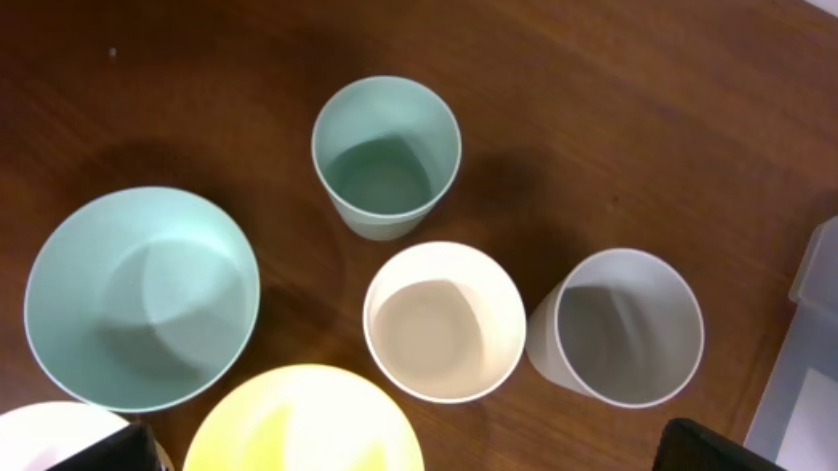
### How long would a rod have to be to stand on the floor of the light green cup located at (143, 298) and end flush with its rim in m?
0.042 meters.

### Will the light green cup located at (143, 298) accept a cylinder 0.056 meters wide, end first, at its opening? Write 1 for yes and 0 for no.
1

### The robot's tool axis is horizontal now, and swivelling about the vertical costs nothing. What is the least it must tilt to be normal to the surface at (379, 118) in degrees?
5°.

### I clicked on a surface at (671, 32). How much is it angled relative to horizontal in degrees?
0°.

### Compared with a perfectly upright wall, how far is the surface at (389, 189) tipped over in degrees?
87°.

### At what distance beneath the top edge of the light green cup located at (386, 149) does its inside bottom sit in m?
0.085 meters.

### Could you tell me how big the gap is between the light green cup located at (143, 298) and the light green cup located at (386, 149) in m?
0.050 meters.

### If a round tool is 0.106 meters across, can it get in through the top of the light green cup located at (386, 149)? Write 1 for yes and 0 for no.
0

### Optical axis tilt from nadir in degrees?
18°.

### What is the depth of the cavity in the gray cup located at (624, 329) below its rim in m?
0.082 meters.

